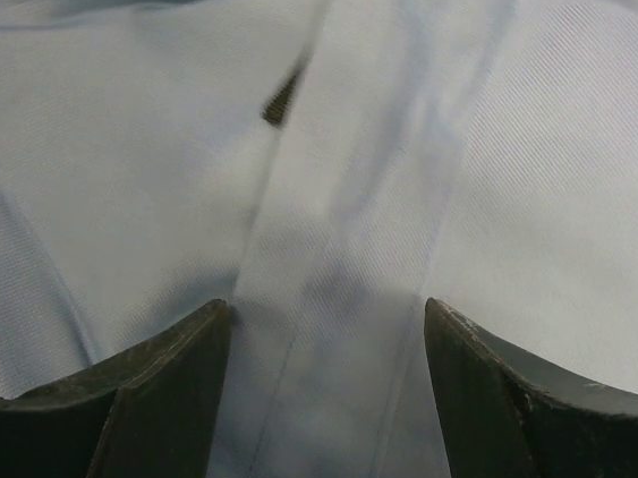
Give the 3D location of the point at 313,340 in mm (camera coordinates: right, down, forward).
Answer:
(-2, 32, 141)

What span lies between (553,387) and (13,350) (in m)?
0.15

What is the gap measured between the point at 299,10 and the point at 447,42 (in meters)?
0.05

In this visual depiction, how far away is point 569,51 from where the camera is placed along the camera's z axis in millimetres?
150

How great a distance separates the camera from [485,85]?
0.487 ft

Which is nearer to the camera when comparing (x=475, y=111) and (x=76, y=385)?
(x=76, y=385)

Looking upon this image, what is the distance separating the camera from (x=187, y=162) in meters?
0.15

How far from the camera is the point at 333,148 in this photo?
0.473 feet

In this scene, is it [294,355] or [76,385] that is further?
[294,355]

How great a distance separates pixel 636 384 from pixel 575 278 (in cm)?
3.9

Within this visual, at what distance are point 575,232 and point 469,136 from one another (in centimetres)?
4.7

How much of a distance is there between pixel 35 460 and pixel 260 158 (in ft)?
0.36

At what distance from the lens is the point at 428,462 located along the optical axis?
0.464 ft

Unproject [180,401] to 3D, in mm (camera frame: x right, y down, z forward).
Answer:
(-30, 36, 97)

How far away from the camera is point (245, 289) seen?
14.3cm

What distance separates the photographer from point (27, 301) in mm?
145

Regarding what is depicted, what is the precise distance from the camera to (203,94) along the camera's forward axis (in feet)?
0.50

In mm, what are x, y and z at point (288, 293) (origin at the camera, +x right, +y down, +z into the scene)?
(-10, 18, 141)

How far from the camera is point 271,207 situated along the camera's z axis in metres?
0.14

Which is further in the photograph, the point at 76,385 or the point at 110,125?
the point at 110,125

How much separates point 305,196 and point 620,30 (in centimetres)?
12.1
